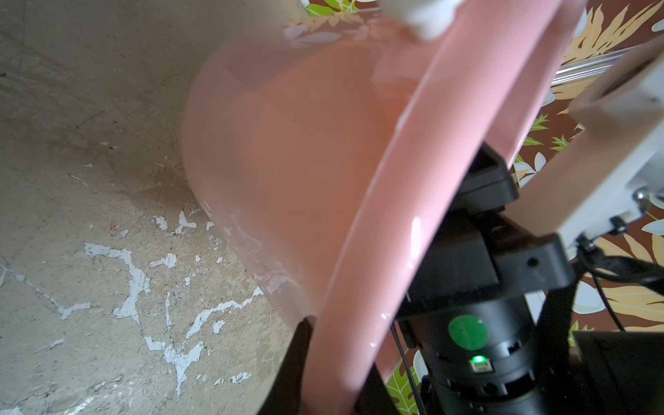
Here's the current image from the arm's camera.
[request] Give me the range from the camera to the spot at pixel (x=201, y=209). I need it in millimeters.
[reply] approx. 256 mm
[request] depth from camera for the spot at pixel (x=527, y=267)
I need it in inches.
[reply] approx. 2.7 in
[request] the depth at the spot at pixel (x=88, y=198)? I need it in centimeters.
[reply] approx. 17.7 cm
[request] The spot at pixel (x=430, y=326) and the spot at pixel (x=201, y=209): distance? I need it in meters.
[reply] approx. 0.245 m
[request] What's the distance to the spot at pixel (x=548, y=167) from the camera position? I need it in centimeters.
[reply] approx. 11.0 cm
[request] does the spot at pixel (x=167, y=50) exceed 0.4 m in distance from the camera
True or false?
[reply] false
